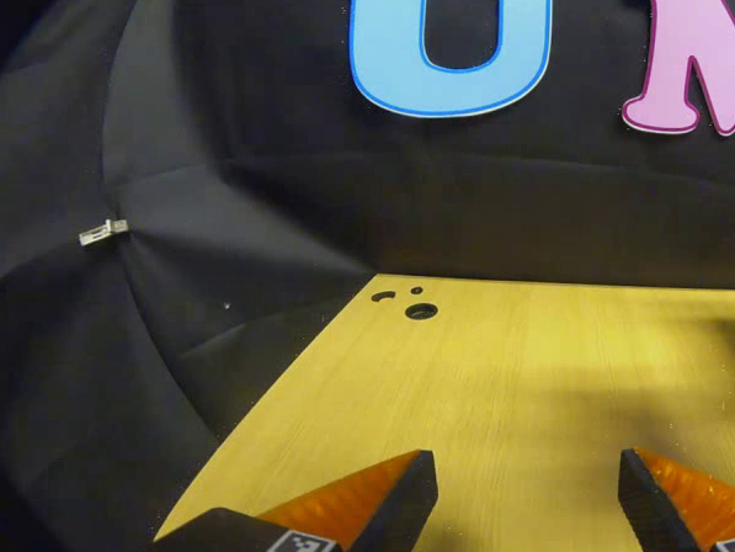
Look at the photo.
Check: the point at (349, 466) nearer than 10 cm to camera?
No.
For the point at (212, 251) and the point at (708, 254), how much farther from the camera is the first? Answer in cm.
25.8 cm.
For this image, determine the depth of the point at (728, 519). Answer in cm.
5.5 cm.
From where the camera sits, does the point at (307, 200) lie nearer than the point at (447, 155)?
No.
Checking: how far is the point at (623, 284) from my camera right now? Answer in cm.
57.5 cm.
